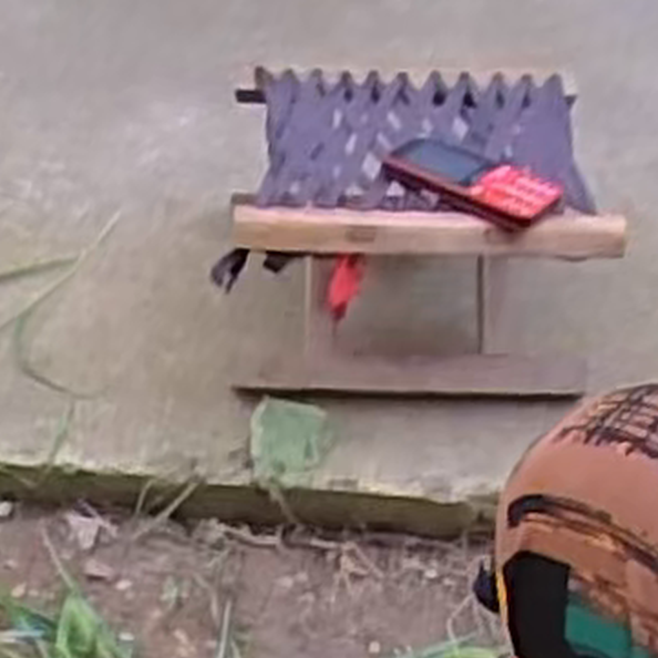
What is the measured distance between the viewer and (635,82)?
1413 millimetres

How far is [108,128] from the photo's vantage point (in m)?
1.35

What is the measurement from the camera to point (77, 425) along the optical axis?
1.00 meters

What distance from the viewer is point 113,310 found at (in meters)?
1.10

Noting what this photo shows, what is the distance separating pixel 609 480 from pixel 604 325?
70.0 cm

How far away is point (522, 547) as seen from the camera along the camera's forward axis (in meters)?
0.51

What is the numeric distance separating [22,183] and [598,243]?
0.57m

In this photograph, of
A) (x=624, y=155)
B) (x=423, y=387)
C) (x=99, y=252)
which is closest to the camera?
(x=423, y=387)

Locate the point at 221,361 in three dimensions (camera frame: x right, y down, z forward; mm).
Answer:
(-87, 27, 1046)

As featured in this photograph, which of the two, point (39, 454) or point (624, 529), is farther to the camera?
point (39, 454)

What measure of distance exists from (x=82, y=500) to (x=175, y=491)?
0.239ft

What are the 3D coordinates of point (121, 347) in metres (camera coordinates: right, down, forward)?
(-0.171, 0.015, 1.063)

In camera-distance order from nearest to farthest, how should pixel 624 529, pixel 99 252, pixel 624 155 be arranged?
pixel 624 529 < pixel 99 252 < pixel 624 155

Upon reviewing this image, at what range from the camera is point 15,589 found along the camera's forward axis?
0.94 m

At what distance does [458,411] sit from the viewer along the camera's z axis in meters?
1.02

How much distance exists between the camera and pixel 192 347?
1.06 m

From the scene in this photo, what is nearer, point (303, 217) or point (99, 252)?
point (303, 217)

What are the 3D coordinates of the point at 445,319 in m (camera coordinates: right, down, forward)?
(0.102, -0.008, 1.132)

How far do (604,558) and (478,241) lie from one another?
48.6 centimetres

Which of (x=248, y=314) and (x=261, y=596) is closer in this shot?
(x=261, y=596)

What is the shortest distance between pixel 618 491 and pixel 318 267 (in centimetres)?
54.2

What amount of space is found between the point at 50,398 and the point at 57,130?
1.316 ft

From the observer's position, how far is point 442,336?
113.8 cm
